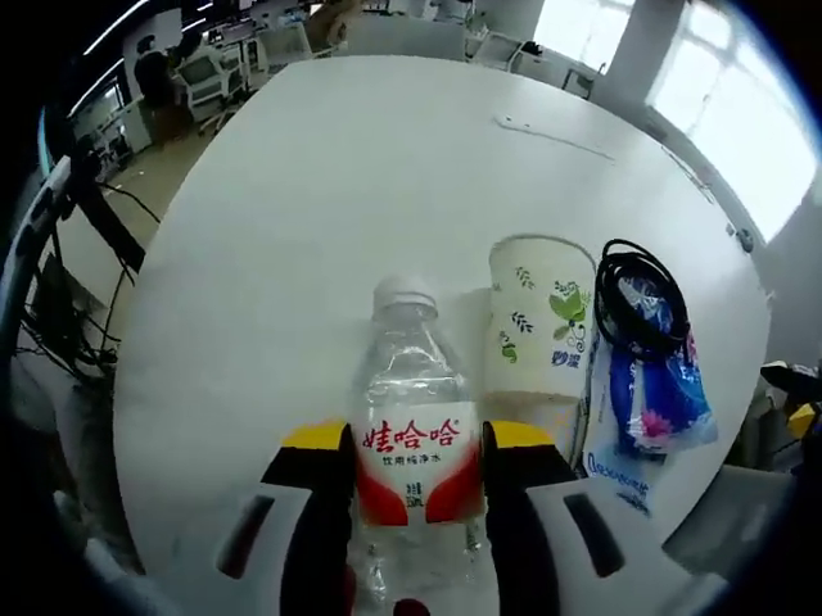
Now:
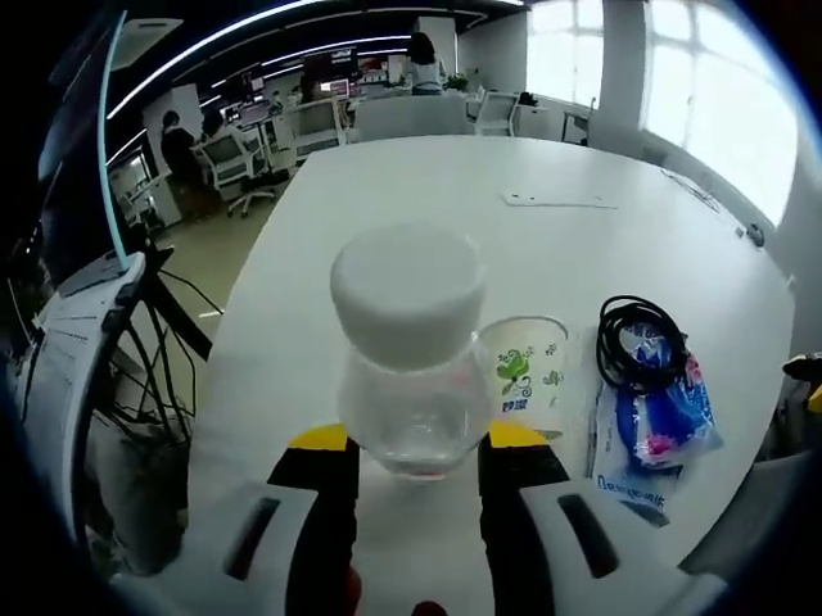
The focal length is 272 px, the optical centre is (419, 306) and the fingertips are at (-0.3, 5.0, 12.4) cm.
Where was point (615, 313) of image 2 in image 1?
[617, 258]
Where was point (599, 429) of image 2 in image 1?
[592, 394]
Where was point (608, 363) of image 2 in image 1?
[605, 313]
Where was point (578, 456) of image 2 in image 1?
[569, 424]
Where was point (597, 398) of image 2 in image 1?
[593, 354]
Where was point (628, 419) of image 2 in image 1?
[623, 386]
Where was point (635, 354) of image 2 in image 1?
[634, 310]
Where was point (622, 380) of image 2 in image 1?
[619, 337]
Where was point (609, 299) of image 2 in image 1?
[611, 241]
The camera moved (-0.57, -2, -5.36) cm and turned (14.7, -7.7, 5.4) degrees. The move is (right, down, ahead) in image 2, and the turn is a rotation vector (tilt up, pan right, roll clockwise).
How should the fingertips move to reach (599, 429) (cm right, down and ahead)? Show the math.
Same point in image 1: (592, 394)
Lens distortion: too large to triangulate
Depth by eye: about 16.5 cm
Right of the camera: about 14.4 cm
Down from the camera: about 9.8 cm
From the fingertips = (right, down, depth) - fingertips = (14.4, 9.8, 16.5) - (-0.3, 5.0, 12.4) = (14.7, 4.8, 4.1) cm
Between the fingers? no
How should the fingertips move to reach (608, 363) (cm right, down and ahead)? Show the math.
Same point in image 1: (605, 313)
Lens distortion: too large to triangulate
Depth by eye: about 20.3 cm
Right of the camera: about 17.5 cm
Down from the camera: about 5.3 cm
From the fingertips = (right, down, depth) - fingertips = (17.5, 5.3, 20.3) - (-0.3, 5.0, 12.4) = (17.8, 0.3, 7.9) cm
Between the fingers? no
